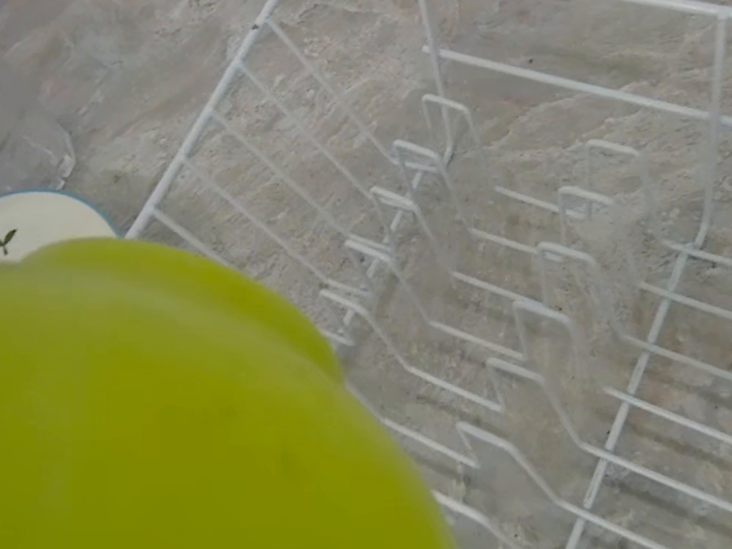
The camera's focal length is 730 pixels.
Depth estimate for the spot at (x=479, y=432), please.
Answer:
Roughly 13.7 in from the viewpoint.
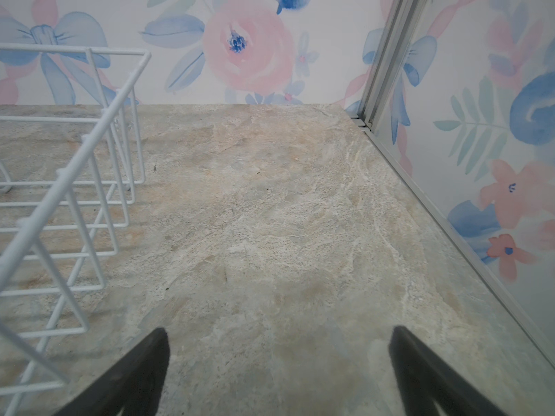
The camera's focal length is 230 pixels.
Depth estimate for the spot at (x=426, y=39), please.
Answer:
Roughly 13.6 in from the viewpoint.
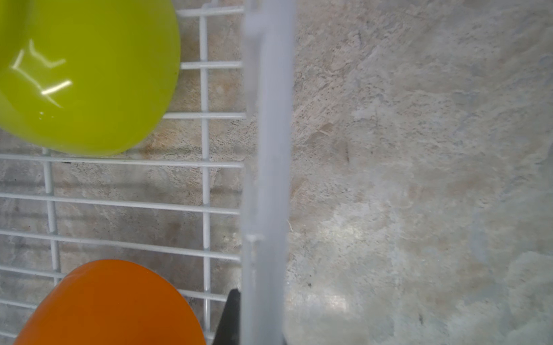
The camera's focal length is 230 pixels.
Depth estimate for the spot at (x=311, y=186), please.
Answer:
Roughly 6.4 in from the viewpoint.
